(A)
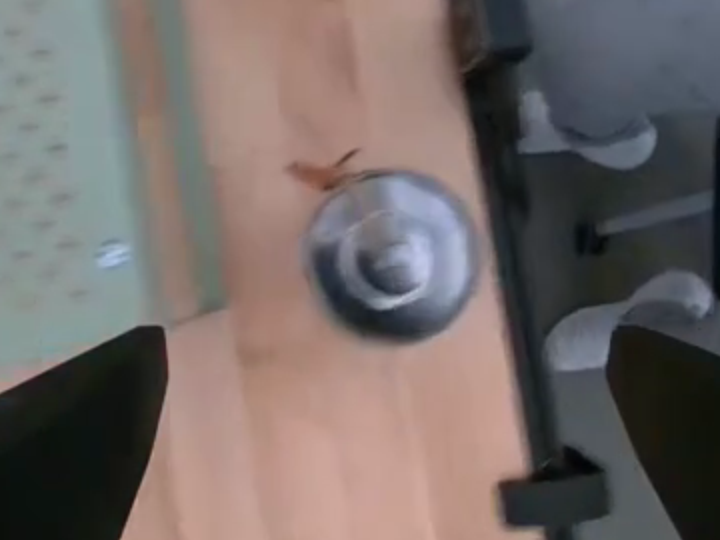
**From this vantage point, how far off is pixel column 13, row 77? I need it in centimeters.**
20.2 cm.

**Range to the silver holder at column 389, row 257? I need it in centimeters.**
28.0 cm.

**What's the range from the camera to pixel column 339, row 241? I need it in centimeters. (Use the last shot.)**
27.9 cm.

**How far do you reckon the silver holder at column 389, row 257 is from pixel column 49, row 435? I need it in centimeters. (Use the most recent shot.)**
21.6 cm.

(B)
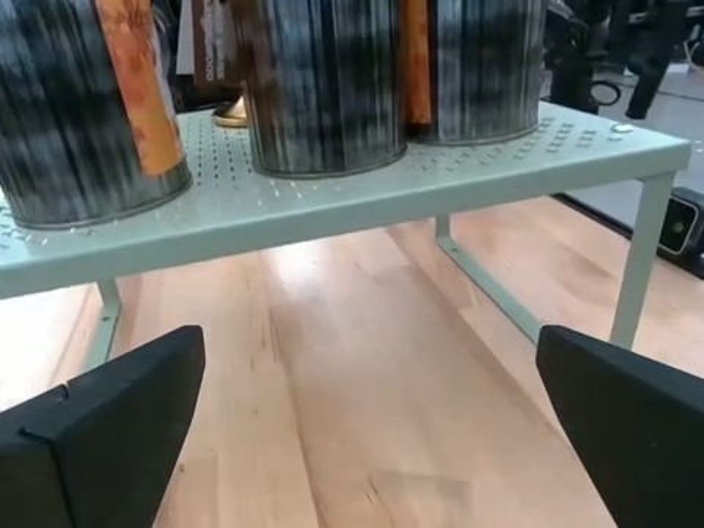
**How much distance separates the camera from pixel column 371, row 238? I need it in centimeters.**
49.2 cm.

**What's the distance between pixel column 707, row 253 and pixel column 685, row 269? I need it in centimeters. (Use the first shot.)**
5.1 cm.

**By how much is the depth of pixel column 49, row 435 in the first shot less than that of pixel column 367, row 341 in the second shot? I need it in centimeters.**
27.7 cm.

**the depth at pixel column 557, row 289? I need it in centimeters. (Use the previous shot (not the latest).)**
117.5 cm.

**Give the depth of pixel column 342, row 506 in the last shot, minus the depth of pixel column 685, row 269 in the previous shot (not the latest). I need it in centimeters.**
-94.8 cm.

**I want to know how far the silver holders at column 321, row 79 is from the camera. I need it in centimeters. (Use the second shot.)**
18.6 cm.

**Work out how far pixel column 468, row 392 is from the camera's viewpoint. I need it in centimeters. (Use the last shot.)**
29.5 cm.

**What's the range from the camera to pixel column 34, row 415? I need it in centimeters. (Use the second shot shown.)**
6.2 cm.

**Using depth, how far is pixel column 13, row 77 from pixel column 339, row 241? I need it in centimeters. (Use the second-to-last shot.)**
13.8 cm.

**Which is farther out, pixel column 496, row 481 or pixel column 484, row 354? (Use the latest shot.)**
Pixel column 484, row 354.

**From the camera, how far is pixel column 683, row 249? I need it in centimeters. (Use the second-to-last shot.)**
118.4 cm.

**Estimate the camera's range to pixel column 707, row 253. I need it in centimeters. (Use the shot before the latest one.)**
118.5 cm.

